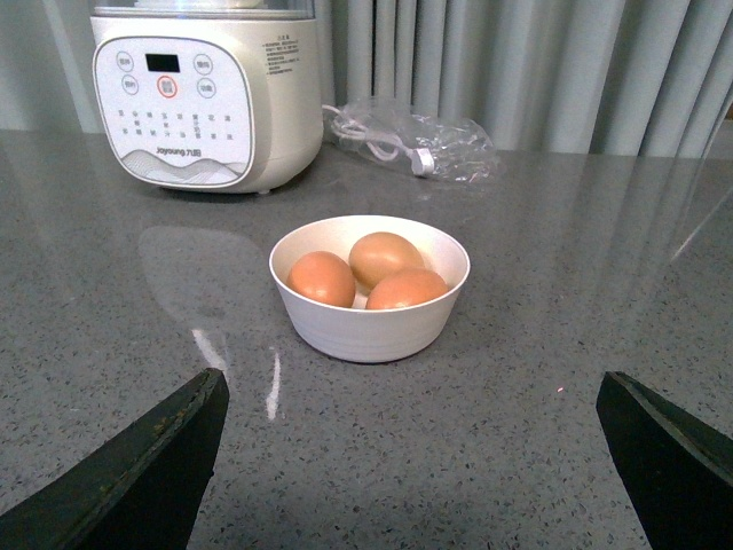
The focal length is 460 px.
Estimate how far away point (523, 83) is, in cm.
62.9
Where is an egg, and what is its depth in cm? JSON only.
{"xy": [322, 277], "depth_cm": 26.7}
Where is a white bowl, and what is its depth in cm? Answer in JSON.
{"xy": [357, 335], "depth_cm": 23.8}
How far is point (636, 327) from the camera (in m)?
0.298
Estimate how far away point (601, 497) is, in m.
0.192
